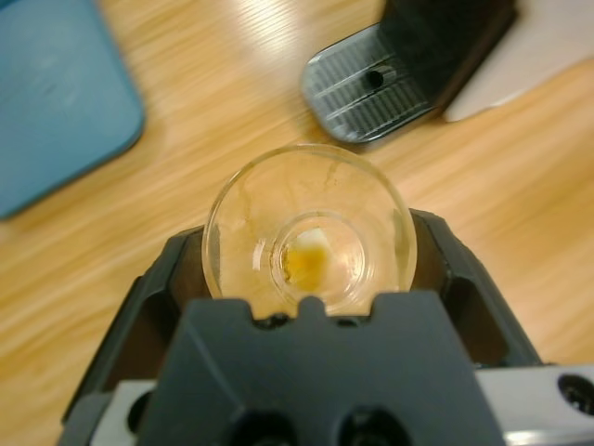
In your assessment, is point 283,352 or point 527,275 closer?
point 283,352

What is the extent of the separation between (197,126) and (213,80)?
0.145 ft

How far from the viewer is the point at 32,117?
0.755 ft

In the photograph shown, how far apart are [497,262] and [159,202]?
26.6 cm

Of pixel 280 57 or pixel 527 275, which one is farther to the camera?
pixel 280 57

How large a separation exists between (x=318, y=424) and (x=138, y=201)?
0.230m

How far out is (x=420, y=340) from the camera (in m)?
0.049

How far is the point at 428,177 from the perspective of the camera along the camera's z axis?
219mm

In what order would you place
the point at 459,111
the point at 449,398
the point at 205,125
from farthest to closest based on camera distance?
the point at 205,125 → the point at 459,111 → the point at 449,398

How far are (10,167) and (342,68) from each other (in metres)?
0.284

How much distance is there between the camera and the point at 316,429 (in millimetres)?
39

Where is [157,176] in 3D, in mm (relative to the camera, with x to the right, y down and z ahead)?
(-117, -52, 221)

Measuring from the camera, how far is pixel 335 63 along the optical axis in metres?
0.207

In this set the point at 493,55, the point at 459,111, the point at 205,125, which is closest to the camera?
the point at 493,55

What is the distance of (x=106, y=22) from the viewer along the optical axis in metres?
0.242

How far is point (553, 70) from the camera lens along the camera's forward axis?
0.215m

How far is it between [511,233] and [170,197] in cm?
26.8

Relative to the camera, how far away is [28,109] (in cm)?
23.2

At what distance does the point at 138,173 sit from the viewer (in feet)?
0.729

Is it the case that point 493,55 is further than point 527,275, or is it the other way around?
point 527,275

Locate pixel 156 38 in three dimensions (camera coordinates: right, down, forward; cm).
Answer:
(-13.0, -17.9, 24.1)

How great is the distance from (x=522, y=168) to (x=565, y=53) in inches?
3.33

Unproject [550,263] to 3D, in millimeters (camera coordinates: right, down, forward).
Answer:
(188, 17, 207)
